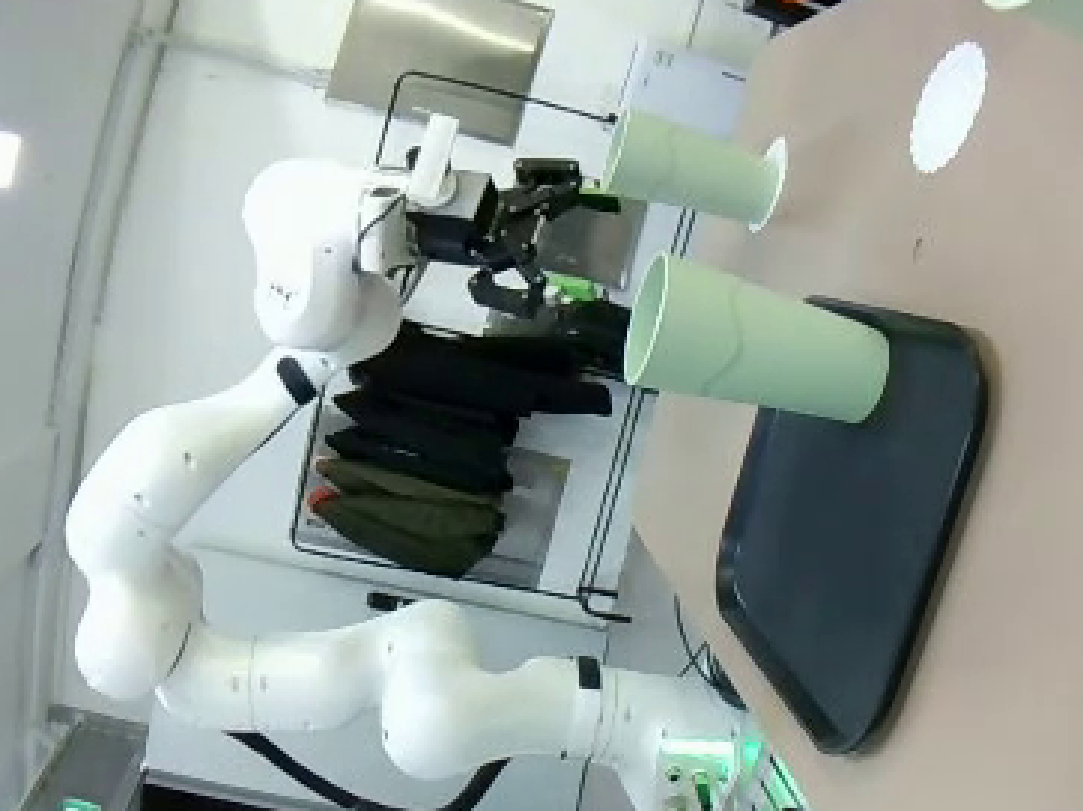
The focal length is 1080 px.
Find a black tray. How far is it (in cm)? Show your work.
Position in the image: (839, 529)
Endpoints: (782, 695), (909, 316)
Span in pixels = √((909 - 782)² + (695 - 316)²) = 400 px
Real span ≈ 26.3 cm
Distance = focal length × real span / span in pixels = 1080 × 26.3 / 400 = 71.0 cm
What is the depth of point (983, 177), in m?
0.604
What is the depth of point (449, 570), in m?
4.437
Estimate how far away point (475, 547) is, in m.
4.415
